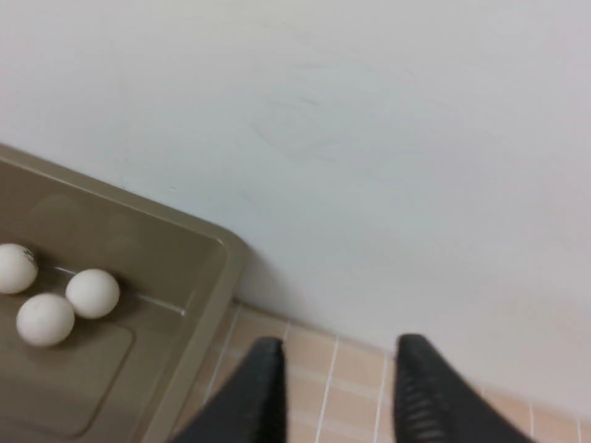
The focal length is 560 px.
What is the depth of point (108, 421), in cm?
40.7
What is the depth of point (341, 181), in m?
0.353
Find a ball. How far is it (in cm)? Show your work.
Location: (8, 266)
Endpoints: (9, 243), (9, 293)
Span in the image = 293 - 243 = 50 px
True span ≈ 3.8 cm
Distance = focal length × true span / span in the image = 560 × 3.8 / 50 = 42.6 cm
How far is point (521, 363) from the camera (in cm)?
44.1
